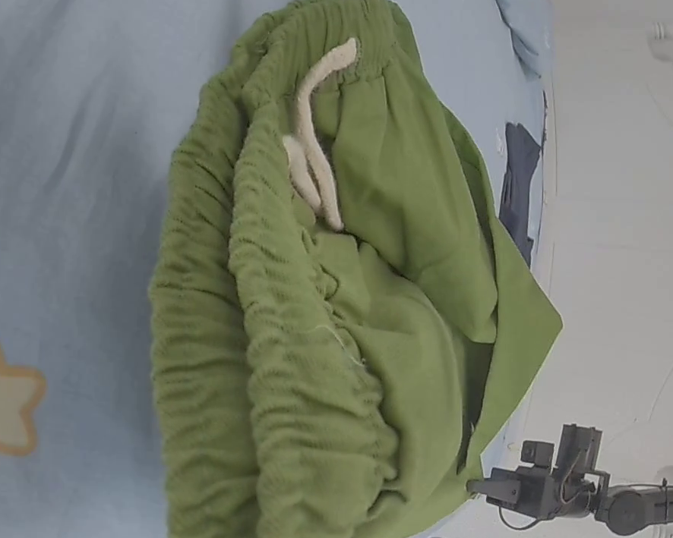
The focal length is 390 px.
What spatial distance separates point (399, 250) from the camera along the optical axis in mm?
196

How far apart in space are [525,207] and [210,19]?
73.7 cm

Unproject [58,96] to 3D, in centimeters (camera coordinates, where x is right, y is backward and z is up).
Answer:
(-7.5, -9.2, 5.4)

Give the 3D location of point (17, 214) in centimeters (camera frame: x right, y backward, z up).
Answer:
(-8.2, -8.3, 1.8)

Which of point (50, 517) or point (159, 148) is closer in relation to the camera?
point (50, 517)

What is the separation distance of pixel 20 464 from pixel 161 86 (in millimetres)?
131

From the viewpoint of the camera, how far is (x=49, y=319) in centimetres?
9.0

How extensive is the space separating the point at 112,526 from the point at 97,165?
0.123m

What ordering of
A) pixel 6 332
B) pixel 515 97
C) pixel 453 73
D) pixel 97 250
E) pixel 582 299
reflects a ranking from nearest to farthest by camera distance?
pixel 6 332 < pixel 97 250 < pixel 453 73 < pixel 515 97 < pixel 582 299

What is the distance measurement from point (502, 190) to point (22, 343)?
0.647 metres

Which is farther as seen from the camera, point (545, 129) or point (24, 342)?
point (545, 129)

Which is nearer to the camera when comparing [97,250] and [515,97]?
[97,250]

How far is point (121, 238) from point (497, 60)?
69.6cm

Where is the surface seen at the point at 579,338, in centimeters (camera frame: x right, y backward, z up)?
(59.9, -92.3, -14.6)

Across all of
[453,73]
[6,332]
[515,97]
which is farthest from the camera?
[515,97]

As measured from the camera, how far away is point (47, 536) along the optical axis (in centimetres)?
8.1

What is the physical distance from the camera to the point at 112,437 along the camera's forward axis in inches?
4.15

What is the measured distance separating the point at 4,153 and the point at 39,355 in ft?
0.189

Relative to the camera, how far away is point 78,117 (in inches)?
3.83

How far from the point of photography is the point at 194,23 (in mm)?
132

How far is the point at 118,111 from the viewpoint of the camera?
10.8cm

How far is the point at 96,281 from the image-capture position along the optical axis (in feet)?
0.339

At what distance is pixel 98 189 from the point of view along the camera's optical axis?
10.3cm
